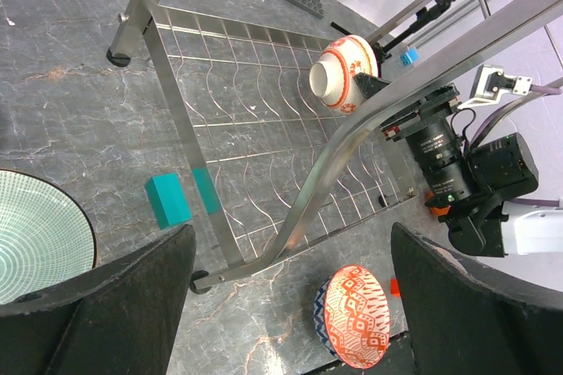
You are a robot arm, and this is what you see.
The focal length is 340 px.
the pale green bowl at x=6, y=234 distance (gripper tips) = 22 cm
